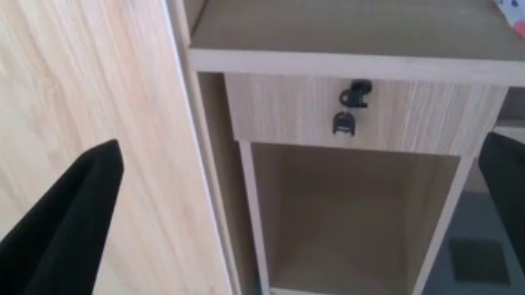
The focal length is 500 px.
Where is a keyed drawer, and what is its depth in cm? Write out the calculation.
Position in the image: (427, 118)
Edge pixels: (230, 107), (493, 121)
Apparent size = sqrt((493 - 230)^2 + (121 - 107)^2) = 263 px
Real size: about 28.0 cm
Distance = focal length * real size / apparent size = 500 * 28.0 / 263 = 53.2 cm
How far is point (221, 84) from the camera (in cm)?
58.9
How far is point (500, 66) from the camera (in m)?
0.45
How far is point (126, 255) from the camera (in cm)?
81.2
